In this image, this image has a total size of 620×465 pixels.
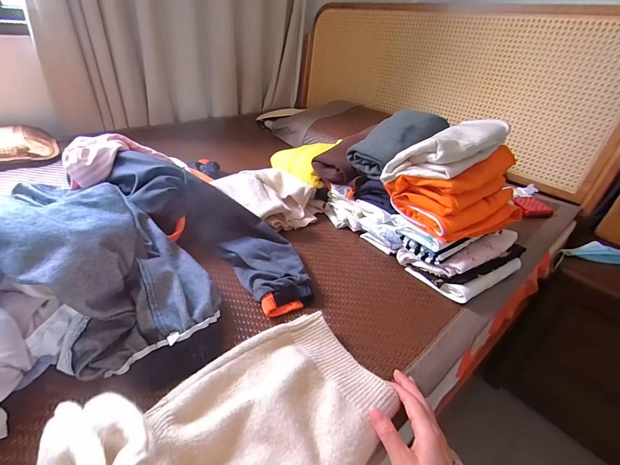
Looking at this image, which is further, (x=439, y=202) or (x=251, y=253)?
(x=251, y=253)

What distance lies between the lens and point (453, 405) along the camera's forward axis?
113.5cm

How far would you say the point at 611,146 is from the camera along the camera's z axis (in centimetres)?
81.3

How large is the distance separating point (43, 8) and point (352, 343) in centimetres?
124.7

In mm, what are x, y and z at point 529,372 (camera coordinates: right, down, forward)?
(644, 410, 912)

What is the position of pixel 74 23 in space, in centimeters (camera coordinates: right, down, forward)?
(-72.2, -63.9, 95.0)

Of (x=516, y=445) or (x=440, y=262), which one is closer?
(x=440, y=262)

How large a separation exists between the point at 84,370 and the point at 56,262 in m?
0.14

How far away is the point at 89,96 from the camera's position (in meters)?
1.08

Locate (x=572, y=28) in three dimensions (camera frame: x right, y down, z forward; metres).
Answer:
(0.745, -0.579, 0.881)

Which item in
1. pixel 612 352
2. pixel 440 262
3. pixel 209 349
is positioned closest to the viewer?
pixel 209 349

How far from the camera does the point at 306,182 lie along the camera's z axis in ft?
2.62

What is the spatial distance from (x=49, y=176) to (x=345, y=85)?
119.5 centimetres

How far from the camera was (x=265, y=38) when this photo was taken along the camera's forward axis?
1.37 meters

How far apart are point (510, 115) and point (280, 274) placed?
91.0 centimetres

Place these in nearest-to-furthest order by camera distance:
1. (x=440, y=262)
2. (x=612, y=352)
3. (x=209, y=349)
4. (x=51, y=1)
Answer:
1. (x=209, y=349)
2. (x=440, y=262)
3. (x=612, y=352)
4. (x=51, y=1)

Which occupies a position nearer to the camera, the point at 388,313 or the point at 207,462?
the point at 207,462

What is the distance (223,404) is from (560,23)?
4.222 feet

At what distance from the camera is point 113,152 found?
64.3 centimetres

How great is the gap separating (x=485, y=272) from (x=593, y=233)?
568 mm

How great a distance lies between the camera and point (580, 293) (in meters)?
0.73

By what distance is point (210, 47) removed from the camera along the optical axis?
4.137ft

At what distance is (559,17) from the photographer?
914 mm
